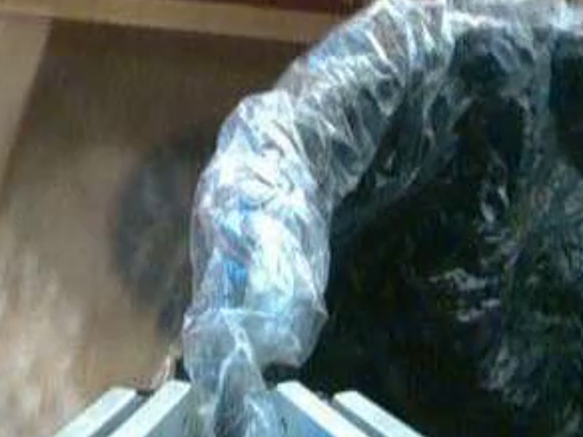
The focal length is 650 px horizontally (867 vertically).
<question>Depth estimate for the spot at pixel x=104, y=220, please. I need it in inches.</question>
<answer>37.0 inches or so.</answer>
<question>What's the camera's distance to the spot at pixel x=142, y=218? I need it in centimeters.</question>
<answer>I'd estimate 95.7 centimeters.</answer>
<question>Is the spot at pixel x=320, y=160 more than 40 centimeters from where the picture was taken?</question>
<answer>No</answer>
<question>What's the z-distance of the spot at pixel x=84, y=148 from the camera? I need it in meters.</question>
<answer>About 1.023 meters from the camera.</answer>
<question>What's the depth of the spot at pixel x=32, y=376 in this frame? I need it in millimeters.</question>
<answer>Approximately 768 millimeters.</answer>
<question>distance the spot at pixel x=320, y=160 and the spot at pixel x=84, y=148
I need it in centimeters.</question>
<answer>Roughly 87.4 centimeters in a straight line.</answer>
